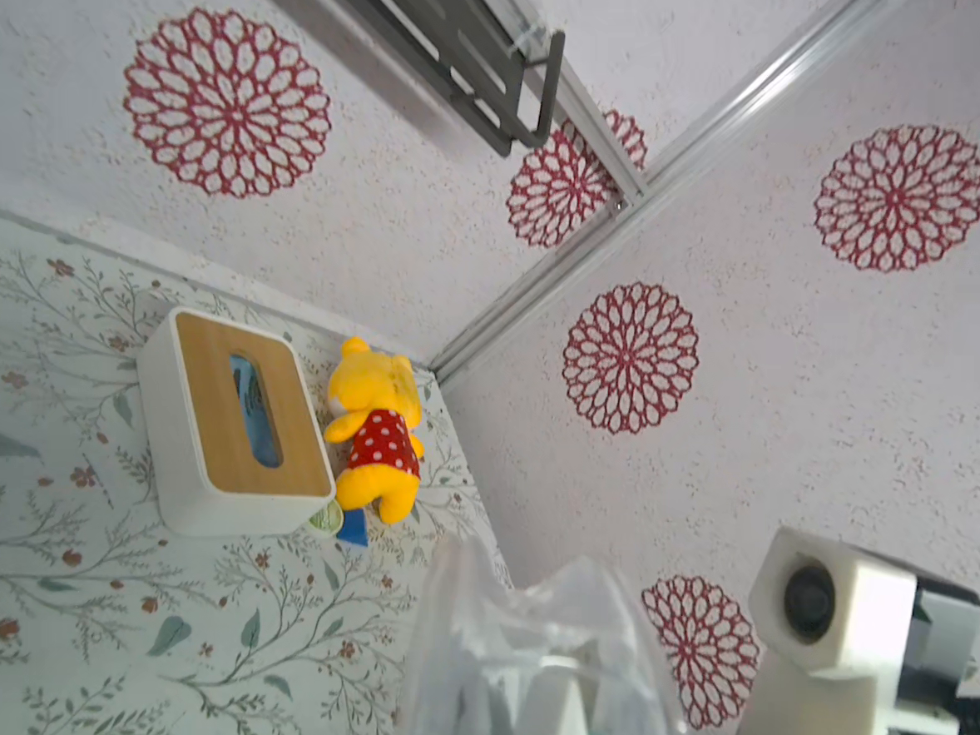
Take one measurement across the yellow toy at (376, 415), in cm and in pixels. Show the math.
Real size ~ 16.6 cm
Edges: (369, 503), (381, 354)
Size in the image = sqrt((381 - 369)**2 + (503 - 354)**2) = 149 px
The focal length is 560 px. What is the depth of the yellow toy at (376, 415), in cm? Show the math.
Distance from the camera = focal length * real size / size in the image = 560 * 16.6 / 149 = 62.4 cm
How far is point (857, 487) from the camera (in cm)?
64.7
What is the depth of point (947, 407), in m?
0.610
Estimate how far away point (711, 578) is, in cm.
72.1
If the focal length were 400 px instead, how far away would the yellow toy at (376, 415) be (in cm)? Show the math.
Distance from the camera = focal length * real size / size in the image = 400 * 16.6 / 149 = 44.6 cm
